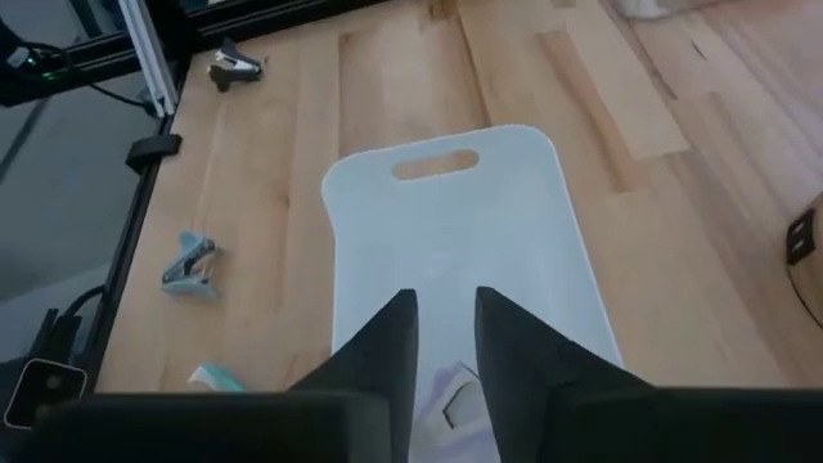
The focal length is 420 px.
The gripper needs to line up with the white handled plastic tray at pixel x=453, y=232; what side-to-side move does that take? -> 2.2 cm right
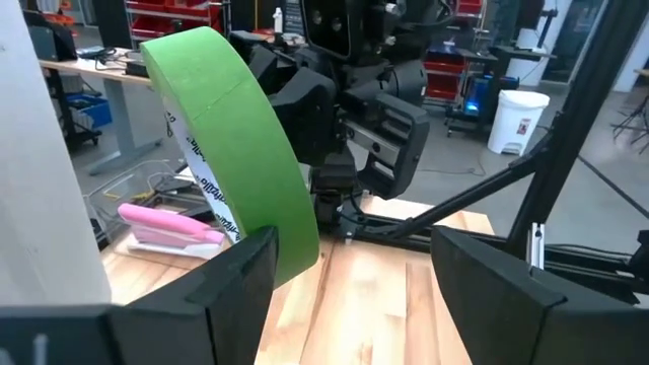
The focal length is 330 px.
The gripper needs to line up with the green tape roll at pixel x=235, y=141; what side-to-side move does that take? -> 3.8 cm left
